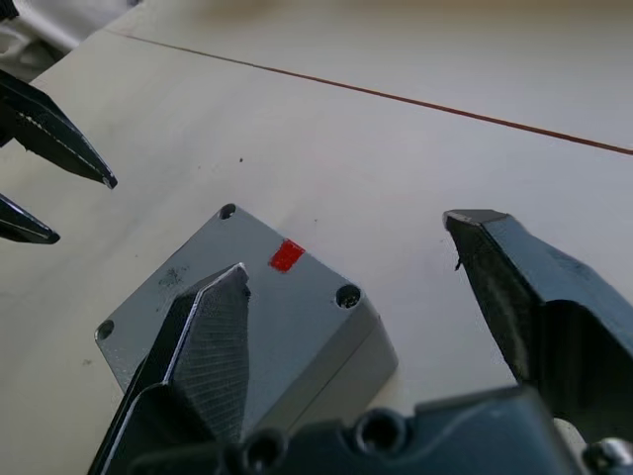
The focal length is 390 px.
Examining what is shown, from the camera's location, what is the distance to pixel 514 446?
4.8 cm

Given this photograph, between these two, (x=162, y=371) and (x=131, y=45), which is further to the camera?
(x=131, y=45)

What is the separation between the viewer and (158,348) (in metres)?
0.07

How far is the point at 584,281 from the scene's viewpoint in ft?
0.20

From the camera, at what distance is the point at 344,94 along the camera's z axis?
0.832ft

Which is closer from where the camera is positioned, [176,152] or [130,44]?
[176,152]

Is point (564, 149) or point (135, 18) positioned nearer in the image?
point (564, 149)

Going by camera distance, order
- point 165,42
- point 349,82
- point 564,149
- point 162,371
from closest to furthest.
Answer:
point 162,371 < point 564,149 < point 349,82 < point 165,42

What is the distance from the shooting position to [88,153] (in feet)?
0.52

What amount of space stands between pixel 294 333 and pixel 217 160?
19.4 centimetres

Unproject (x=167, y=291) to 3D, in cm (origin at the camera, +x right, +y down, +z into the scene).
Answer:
(-5.6, 2.1, 14.5)

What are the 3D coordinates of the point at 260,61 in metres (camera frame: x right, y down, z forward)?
(-0.045, -0.138, 0.309)

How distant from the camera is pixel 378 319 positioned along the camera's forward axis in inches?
4.80

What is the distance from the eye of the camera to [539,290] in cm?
6.2

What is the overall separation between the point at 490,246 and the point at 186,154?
0.27 meters

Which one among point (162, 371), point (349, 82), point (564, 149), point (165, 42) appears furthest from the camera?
point (165, 42)

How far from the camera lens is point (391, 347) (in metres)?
0.14

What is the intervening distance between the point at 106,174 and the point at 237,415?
12.1 cm

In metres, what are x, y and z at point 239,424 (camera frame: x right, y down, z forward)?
(-0.016, 0.039, 0.079)

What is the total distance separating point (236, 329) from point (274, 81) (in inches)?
9.67

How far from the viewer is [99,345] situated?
142 mm

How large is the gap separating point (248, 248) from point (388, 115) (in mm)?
133

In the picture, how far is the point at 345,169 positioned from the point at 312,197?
0.080 ft
